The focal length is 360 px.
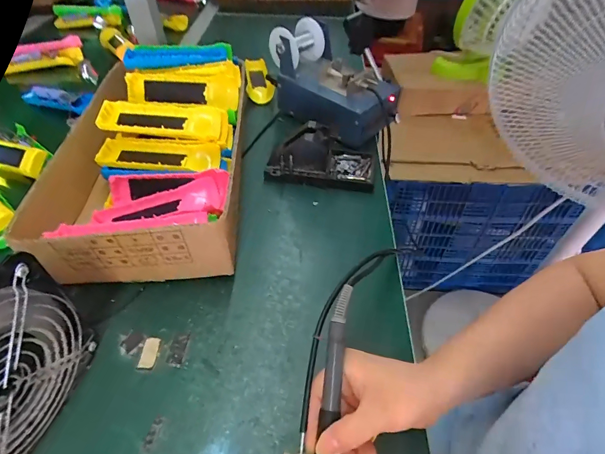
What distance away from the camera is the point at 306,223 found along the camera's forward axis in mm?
478

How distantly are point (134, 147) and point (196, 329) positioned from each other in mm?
276

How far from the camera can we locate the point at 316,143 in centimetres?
49.3

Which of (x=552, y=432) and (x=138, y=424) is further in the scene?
(x=138, y=424)

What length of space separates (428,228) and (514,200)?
0.225 metres

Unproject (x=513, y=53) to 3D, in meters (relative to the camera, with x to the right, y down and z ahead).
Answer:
(0.283, -0.233, 0.475)

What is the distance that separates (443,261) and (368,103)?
0.757 m

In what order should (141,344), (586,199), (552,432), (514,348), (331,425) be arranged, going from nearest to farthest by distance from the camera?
(552,432) → (331,425) → (514,348) → (141,344) → (586,199)

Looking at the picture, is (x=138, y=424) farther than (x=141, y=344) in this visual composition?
No

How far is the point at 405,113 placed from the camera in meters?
0.990

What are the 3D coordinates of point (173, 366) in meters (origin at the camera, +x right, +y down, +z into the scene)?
(-0.124, 0.134, 0.345)

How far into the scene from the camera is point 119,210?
44.1 centimetres

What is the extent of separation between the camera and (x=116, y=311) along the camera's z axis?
15.08 inches

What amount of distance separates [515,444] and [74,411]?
13.78 inches

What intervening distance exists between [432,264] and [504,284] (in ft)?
0.886

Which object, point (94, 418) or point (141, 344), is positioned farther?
point (141, 344)

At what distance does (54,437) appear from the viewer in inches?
11.94

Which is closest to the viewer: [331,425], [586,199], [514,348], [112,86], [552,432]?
[552,432]

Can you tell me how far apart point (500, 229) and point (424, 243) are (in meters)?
0.207

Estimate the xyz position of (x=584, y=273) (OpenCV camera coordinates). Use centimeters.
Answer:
(26.2, 4.3, 33.2)

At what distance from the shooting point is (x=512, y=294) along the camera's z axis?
32.8 cm

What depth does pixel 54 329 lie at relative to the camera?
0.950 ft

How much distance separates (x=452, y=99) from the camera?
0.926 m
